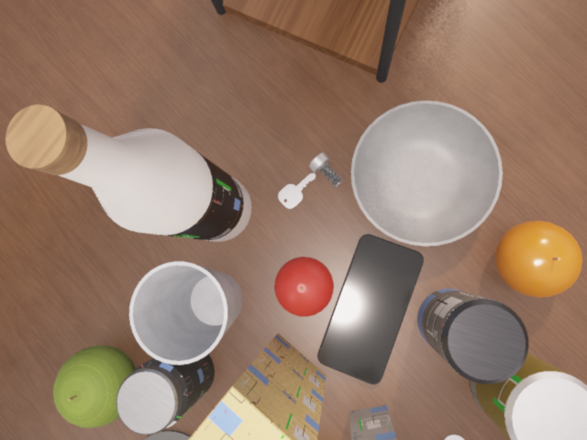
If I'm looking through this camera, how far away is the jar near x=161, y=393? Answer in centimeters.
about 37.8 cm
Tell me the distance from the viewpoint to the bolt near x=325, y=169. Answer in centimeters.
about 47.5 cm
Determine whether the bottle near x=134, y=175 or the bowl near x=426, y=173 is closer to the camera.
the bottle
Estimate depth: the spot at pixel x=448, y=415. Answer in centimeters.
about 45.4 cm
